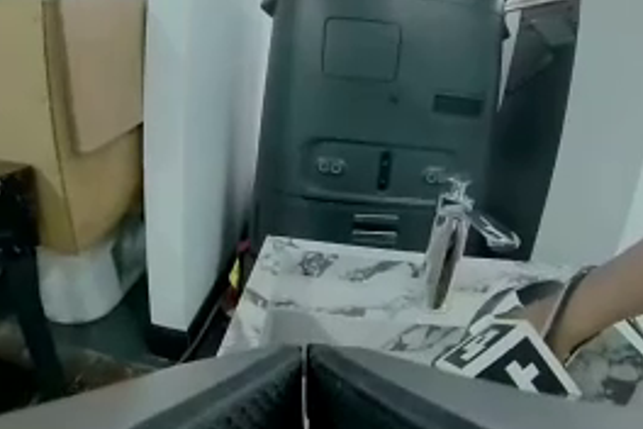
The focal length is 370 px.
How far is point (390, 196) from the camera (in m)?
0.83
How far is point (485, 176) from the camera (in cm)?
84.0
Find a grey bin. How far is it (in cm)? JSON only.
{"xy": [383, 71], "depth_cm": 76.9}
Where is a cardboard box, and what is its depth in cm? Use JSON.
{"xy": [25, 76], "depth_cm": 50.2}
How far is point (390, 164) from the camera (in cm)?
81.2
